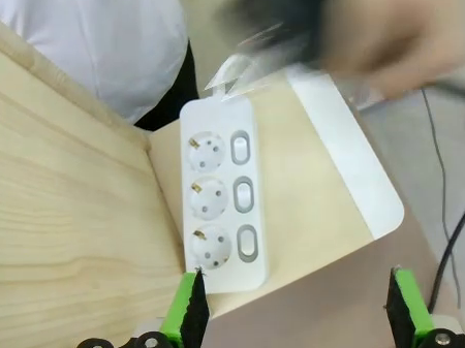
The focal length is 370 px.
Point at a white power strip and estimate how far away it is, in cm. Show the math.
Location: (221, 193)
Edges: (213, 96), (228, 291)
Size in pixels = √((228 - 213)² + (291 - 96)²) = 196 px
Real size ≈ 17.3 cm
Depth = focal length · real size / size in pixels = 370 · 17.3 / 196 = 32.7 cm
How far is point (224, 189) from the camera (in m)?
0.32
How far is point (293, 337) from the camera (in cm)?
37.7
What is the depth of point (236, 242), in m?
0.31
